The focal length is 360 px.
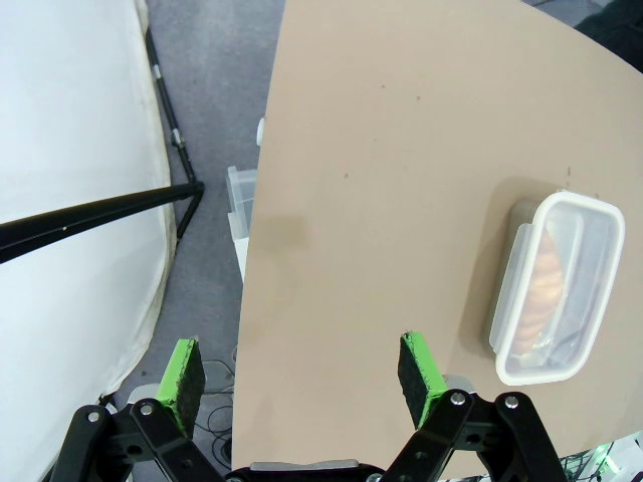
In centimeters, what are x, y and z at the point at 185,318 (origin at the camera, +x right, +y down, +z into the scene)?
(-49.5, 26.4, 124.4)

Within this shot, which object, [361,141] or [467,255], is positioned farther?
[467,255]

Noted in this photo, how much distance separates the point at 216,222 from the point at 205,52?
58.2 centimetres

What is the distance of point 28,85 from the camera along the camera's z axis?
0.49 metres

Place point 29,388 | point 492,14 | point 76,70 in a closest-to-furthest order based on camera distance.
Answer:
1. point 492,14
2. point 29,388
3. point 76,70

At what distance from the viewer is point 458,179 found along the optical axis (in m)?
0.32

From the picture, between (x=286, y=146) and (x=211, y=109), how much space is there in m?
0.95

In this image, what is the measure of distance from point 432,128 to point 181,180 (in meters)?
1.02

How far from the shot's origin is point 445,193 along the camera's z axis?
317mm

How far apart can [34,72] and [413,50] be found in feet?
2.36

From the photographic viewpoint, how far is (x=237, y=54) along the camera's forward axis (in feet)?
3.51

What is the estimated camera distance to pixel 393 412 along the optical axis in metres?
0.37

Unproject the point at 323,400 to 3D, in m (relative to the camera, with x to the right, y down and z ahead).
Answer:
(0.001, 0.162, 0.360)

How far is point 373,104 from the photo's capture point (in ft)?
0.96

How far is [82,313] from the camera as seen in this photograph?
76.0 centimetres

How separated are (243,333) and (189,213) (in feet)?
2.92

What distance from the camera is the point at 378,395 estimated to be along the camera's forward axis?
364 mm

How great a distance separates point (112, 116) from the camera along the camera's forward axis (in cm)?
83.0

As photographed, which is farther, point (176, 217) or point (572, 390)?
point (176, 217)

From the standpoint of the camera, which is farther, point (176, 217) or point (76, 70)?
point (176, 217)

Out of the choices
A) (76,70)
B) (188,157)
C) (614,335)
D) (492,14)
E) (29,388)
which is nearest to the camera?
(492,14)

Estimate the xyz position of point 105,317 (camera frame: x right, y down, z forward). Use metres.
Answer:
(-0.614, 0.204, 0.899)

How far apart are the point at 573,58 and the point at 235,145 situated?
1.02m
